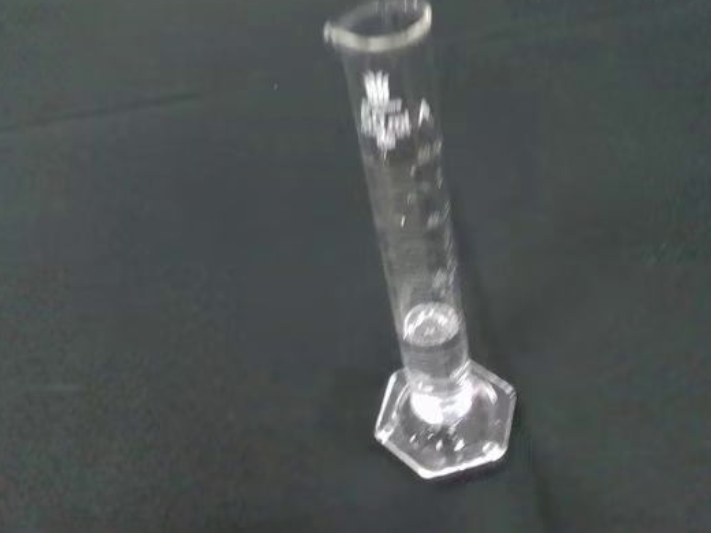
Input: Report the depth value at the cylinder near x=409, y=216. Measure in cm. Round it.
Output: Approximately 27 cm.
Input: Along the viewing direction, how far away is pixel x=12, y=274? Measure in cm. Round it.
Output: Approximately 49 cm.
Input: depth of pixel x=431, y=122
Measure in cm. Round it.
Output: Approximately 25 cm.
